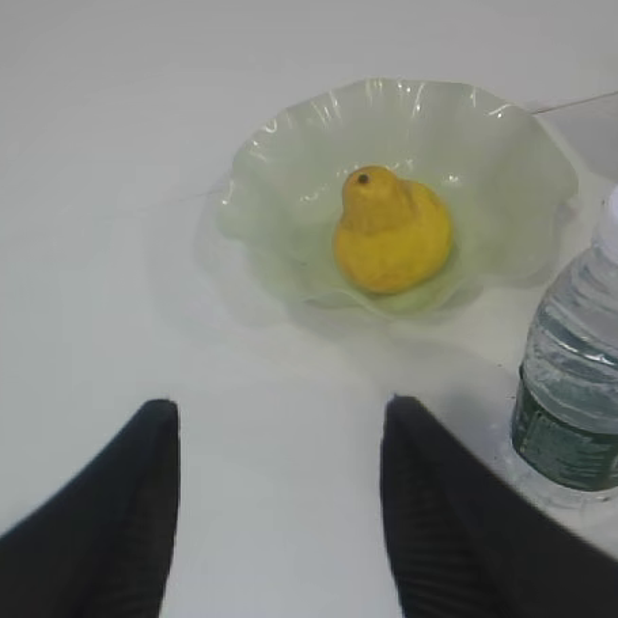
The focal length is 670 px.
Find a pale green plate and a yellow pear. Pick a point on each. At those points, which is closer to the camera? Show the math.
Pale green plate: pixel (280, 185), depth ≈ 48.2 cm
Yellow pear: pixel (391, 230), depth ≈ 39.1 cm
Comparison: 39.1 < 48.2
Closer: yellow pear
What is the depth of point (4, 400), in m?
0.427
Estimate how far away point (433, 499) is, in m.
0.089
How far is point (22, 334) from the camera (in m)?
0.460
